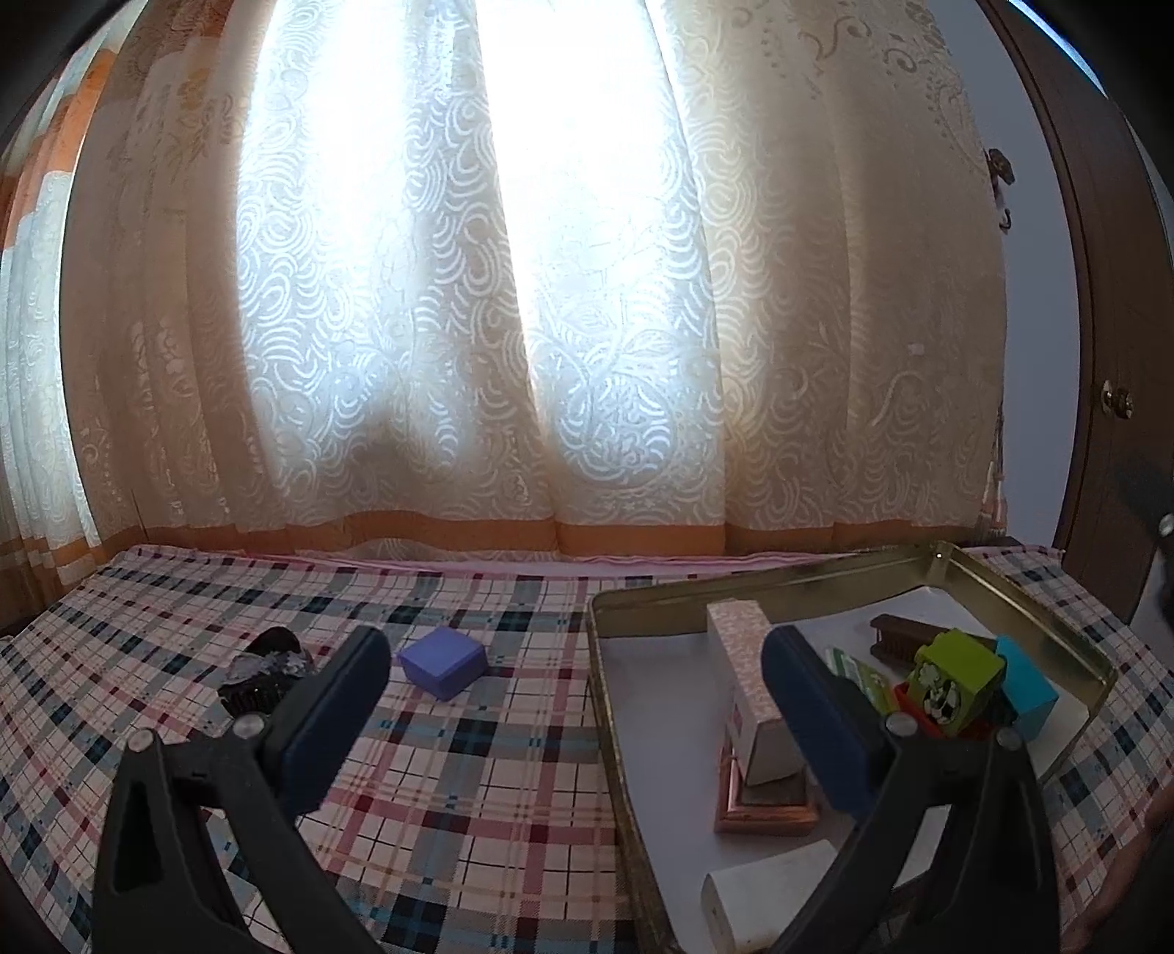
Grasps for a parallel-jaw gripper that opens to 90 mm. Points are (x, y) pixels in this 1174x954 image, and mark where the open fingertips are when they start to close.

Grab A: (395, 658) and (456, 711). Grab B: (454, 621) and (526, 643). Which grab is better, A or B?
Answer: A

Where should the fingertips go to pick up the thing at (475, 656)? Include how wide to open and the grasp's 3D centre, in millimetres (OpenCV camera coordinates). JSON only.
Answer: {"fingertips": [[388, 704], [494, 635]], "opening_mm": 86, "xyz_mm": [-78, 100, 250]}

